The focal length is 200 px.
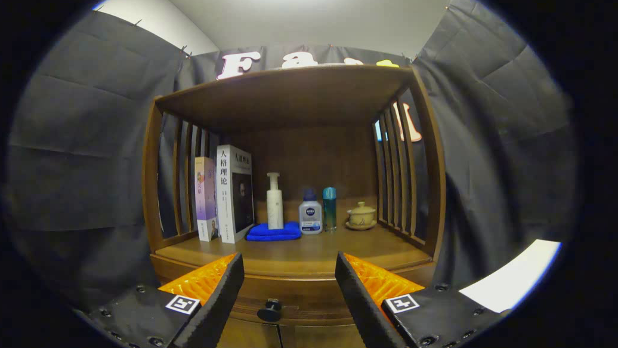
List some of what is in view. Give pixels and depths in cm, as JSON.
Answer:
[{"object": "teal bottle", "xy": [330, 208], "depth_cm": 51.4}, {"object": "white pump bottle", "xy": [274, 203], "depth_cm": 51.6}, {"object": "folded blue cloth", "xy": [274, 231], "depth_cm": 45.6}, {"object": "wooden cabinet", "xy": [432, 194], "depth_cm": 27.2}, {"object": "countertop", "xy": [294, 257], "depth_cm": 34.0}, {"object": "saucer", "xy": [361, 228], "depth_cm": 49.3}]

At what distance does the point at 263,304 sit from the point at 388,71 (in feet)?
1.707

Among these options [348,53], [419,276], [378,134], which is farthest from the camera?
[348,53]

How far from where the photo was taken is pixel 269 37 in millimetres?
1922

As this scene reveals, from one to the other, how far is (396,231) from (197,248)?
473 mm

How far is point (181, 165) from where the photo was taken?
1.470 ft

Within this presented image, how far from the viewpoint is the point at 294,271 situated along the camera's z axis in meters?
0.277

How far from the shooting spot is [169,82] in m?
0.906

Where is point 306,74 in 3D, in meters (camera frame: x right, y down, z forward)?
(0.000, -0.210, 0.319)

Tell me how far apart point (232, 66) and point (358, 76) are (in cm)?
116.0

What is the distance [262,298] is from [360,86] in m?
0.492

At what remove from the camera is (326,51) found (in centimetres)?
125.4

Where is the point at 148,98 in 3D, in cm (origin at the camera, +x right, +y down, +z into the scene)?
(-91.7, -52.1, 76.3)

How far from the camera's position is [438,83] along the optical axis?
3.381 ft

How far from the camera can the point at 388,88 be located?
36.4cm

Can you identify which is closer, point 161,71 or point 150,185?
point 150,185

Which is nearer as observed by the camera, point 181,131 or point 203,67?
point 181,131

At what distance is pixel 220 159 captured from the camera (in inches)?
17.13
